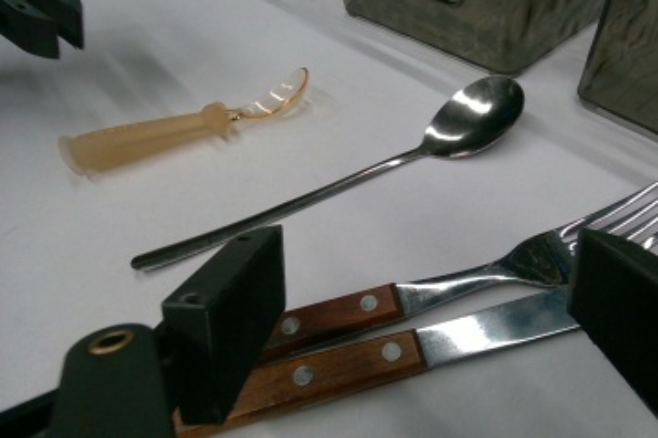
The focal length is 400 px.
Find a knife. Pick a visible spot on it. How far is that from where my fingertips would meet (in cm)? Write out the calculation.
Where the fingertips would meet: pixel (418, 242), depth: about 11.2 cm
Knife: pixel (291, 384), depth: about 11.7 cm
Ahead = object depth - fingertip depth = 11.7 - 11.2 = 0.5 cm
Right of the fingertips: about -3.7 cm
Down from the fingertips: about 4.2 cm
Total distance = sqrt(ahead^2 + right^2 + down^2) = sqrt(0.5^2 + (-3.7)^2 + 4.2^2) = 5.6 cm
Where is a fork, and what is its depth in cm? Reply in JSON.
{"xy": [311, 325], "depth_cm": 12.9}
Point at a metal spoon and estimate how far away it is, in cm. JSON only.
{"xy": [479, 114], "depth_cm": 17.6}
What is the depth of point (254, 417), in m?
0.115
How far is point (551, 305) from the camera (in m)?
0.129
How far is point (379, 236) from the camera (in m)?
0.158
